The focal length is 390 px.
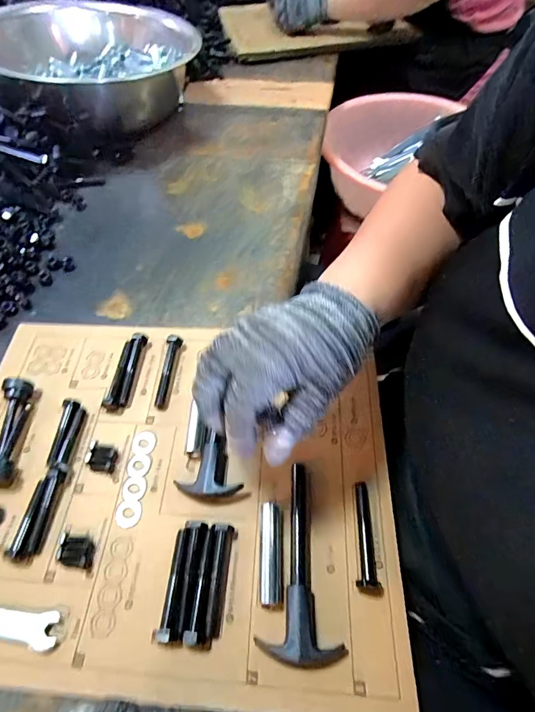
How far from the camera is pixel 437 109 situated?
95.8 cm

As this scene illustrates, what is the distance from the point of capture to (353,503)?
0.310 meters

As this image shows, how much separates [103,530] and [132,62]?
77.2cm

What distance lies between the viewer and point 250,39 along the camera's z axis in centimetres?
98.2

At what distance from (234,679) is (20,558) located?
0.178 m

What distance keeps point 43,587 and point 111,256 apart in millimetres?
361

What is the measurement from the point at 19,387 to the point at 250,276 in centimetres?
26.8

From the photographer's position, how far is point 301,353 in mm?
230

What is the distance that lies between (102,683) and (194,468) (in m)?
0.151

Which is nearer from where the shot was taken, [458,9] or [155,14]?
[155,14]

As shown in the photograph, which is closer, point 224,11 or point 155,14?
point 155,14

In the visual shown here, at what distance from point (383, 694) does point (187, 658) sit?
0.412 ft

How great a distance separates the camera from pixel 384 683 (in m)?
0.242

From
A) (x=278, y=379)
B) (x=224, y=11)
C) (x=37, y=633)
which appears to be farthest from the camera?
(x=224, y=11)

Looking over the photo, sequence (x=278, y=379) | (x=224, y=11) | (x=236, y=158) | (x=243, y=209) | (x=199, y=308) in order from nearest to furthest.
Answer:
(x=278, y=379), (x=199, y=308), (x=243, y=209), (x=236, y=158), (x=224, y=11)

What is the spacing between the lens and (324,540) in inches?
11.58

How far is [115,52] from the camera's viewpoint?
2.362ft

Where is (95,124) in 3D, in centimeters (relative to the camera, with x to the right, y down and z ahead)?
(-26.1, -35.1, 59.2)

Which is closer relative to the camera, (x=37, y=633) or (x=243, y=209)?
(x=37, y=633)

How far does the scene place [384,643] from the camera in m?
0.257

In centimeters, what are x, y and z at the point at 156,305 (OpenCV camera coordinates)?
(-12.8, -5.9, 44.7)

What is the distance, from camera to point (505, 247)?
0.208m

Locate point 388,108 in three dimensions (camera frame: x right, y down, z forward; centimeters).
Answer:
(27.5, -56.5, 92.0)
